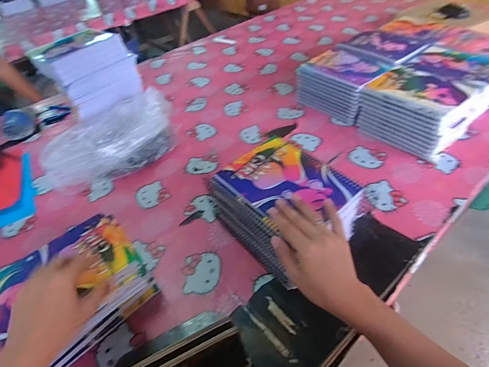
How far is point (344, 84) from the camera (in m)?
0.763
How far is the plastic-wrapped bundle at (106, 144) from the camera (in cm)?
74.7
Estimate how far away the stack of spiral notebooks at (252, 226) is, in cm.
52.7
